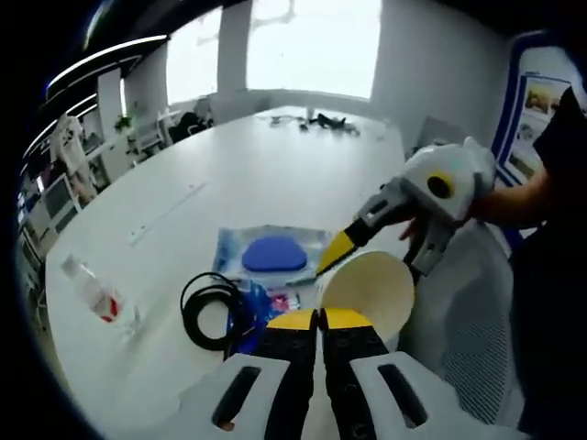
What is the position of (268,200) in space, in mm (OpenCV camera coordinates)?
(-110, -63, 464)

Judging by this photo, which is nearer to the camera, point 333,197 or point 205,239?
point 205,239

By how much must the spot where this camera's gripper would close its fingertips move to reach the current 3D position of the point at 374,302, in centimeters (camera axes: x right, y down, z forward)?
(4.6, 0.4, 0.0)

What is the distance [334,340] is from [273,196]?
0.44 metres

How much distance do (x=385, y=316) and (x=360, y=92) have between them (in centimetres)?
238.0

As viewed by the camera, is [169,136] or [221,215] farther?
[169,136]

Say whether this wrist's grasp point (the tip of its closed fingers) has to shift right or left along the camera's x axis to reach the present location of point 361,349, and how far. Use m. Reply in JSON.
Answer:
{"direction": "right", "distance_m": 0.023}

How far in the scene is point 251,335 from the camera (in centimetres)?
21.5

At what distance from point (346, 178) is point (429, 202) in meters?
0.44

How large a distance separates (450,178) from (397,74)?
222.2cm

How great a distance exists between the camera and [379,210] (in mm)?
190

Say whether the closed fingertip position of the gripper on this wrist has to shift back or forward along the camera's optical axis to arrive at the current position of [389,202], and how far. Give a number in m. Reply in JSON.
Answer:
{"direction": "forward", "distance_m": 0.065}

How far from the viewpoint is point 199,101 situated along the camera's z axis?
6.607ft

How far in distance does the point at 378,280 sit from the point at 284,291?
0.621ft

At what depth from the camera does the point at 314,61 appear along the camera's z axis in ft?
5.61

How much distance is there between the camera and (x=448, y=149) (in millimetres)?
130

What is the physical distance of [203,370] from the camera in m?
0.18

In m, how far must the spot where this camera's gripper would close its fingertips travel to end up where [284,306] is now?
0.16

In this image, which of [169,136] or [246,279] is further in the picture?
[169,136]

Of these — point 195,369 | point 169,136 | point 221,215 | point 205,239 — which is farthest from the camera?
point 169,136

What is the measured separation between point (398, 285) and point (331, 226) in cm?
28.6

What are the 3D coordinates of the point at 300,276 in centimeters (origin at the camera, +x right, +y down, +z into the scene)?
(-2.0, 8.0, 30.1)

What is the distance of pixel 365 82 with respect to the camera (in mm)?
1711

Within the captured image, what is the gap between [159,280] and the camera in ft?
0.88

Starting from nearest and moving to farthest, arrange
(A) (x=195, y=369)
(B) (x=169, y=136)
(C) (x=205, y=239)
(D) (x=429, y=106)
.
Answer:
(A) (x=195, y=369), (C) (x=205, y=239), (D) (x=429, y=106), (B) (x=169, y=136)

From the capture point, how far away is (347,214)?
0.45 m

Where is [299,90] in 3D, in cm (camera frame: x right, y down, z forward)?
(-17.3, -170.9, 201.3)
